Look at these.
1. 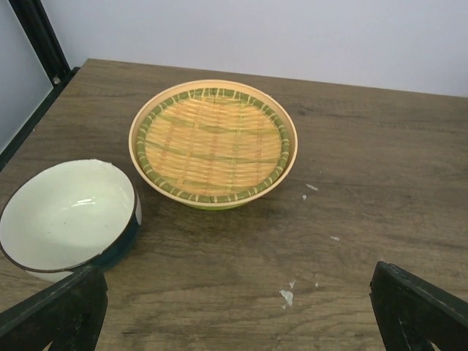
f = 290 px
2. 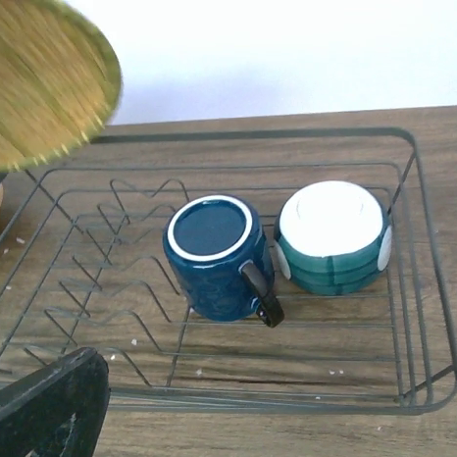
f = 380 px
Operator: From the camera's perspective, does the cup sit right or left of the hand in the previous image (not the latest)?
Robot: left
